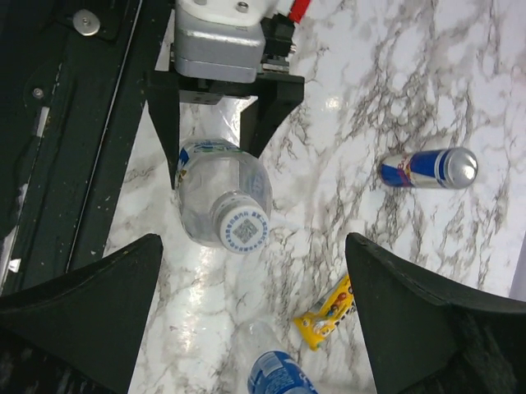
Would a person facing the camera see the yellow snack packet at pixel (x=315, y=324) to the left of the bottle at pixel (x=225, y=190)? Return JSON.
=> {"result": "yes"}
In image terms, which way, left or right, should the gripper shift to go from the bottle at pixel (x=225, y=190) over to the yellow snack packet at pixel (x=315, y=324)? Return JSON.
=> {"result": "right"}
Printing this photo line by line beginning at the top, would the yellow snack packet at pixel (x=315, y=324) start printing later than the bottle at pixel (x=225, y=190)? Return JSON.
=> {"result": "yes"}
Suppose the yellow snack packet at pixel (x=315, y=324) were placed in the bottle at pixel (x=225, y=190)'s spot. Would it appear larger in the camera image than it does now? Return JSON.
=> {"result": "yes"}
